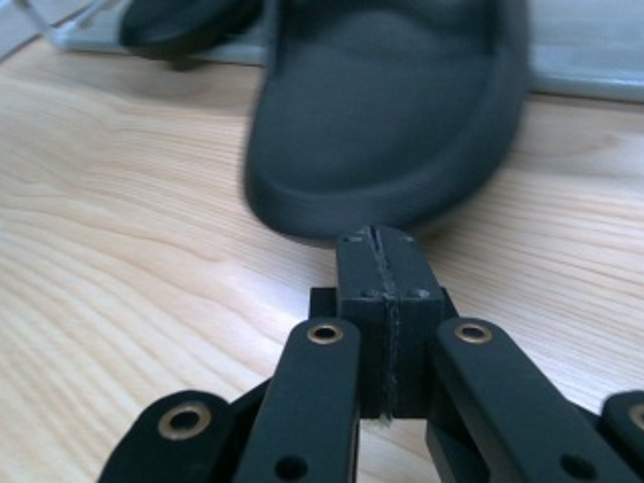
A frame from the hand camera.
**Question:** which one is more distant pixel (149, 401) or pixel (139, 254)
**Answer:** Pixel (139, 254).

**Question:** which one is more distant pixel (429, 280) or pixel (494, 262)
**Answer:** Pixel (494, 262).

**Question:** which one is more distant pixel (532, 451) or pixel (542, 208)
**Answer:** Pixel (542, 208).

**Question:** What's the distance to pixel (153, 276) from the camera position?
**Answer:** 18.5 cm.

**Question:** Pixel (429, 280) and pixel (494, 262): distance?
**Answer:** 6.8 cm.

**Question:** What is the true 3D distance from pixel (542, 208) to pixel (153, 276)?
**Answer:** 15.2 cm.

